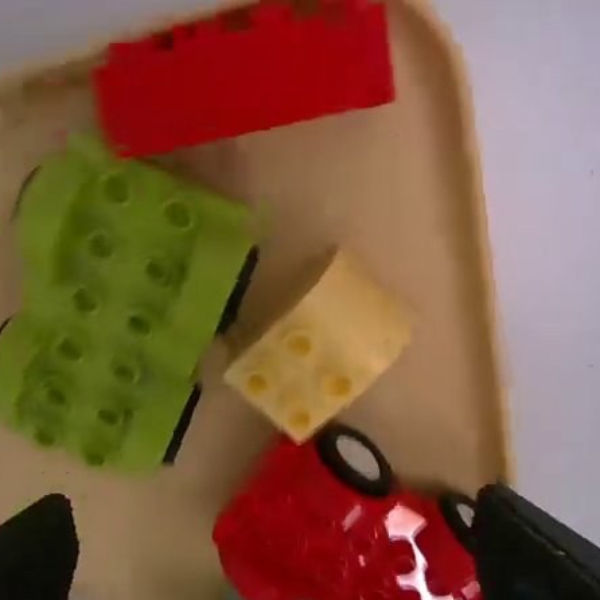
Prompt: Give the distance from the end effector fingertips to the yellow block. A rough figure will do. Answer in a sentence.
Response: The yellow block is located 0.06 m from the end effector's fingertips.

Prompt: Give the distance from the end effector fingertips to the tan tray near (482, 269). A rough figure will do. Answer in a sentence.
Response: The tan tray is located 0.10 m from the end effector's fingertips.

